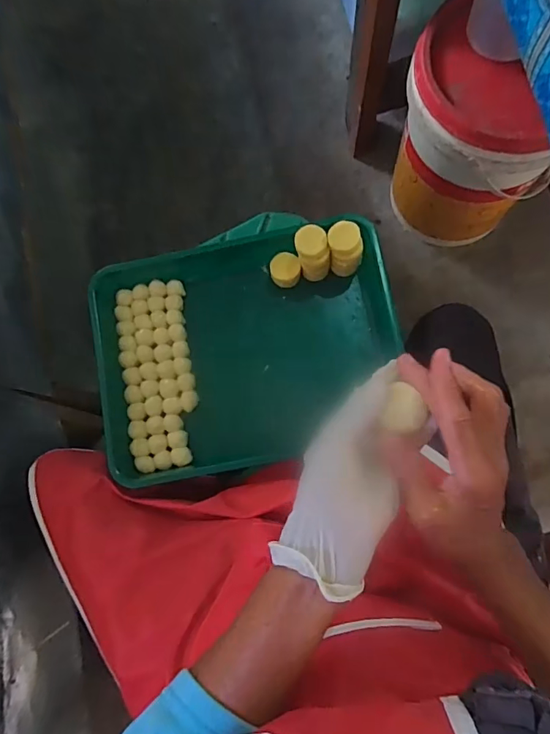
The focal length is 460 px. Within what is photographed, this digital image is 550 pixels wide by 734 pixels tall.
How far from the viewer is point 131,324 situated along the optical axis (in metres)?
0.590

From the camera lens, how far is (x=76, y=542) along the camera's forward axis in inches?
20.01

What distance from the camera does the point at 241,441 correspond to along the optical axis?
557 millimetres

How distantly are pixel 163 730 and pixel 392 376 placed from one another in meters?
0.288

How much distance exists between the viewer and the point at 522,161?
74.9 centimetres

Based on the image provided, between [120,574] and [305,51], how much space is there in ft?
4.071

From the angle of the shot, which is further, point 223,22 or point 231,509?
point 223,22

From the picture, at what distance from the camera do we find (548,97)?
17.21 inches

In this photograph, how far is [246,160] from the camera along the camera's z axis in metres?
1.140

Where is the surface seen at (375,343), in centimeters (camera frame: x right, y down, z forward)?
(12.2, -2.8, 55.5)

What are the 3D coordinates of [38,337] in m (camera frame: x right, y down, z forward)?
(-0.407, -0.050, 0.792)

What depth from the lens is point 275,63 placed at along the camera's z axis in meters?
1.180

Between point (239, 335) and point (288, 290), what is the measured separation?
8.4 cm

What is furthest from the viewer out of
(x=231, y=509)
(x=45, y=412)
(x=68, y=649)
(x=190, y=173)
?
(x=190, y=173)

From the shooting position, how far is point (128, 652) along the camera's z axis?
17.30 inches

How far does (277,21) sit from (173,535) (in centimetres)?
128.6

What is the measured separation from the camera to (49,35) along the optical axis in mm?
1208

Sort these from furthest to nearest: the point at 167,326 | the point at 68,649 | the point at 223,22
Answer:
1. the point at 223,22
2. the point at 68,649
3. the point at 167,326

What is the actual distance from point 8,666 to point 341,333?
1.914ft

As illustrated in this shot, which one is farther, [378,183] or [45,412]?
[378,183]

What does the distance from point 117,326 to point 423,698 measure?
1.630ft

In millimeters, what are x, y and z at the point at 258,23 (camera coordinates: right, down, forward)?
(-41, -882, 1213)

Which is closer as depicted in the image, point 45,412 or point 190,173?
point 45,412
